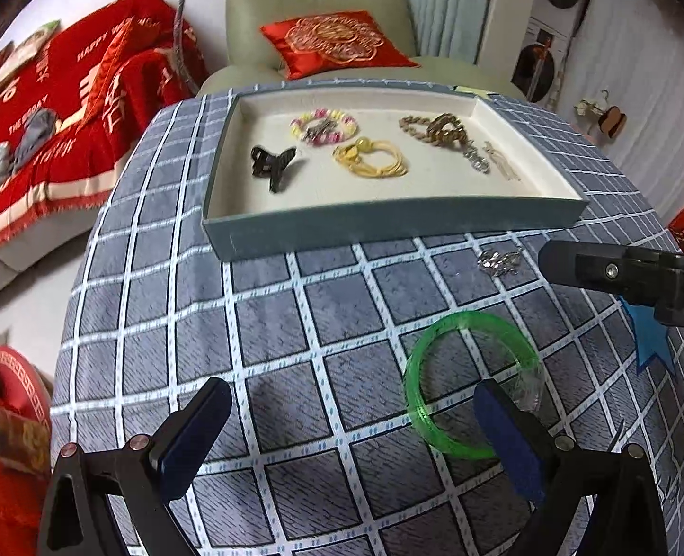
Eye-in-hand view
> How much extra distance from the camera does the surface at <168, 101> have compared with the surface at <351, 181> in cm?
~36.7 cm
> Where along the depth axis is the surface at <416, 297>, counting from the camera in cm?
~15.5 cm
> I want to know how far the surface at <493, 167> is from the camera. I need it in cm.
~23.9 cm
> How far off is the surface at <289, 525> from whoever took this picture in cm?
~8.9 cm
> How far would I have to move to get from the surface at <313, 110> to the surface at <416, 297> in a straight line in cm?
~24.6 cm
> Which is at less depth: the surface at <313, 110> or the surface at <120, 254>?
The surface at <120, 254>
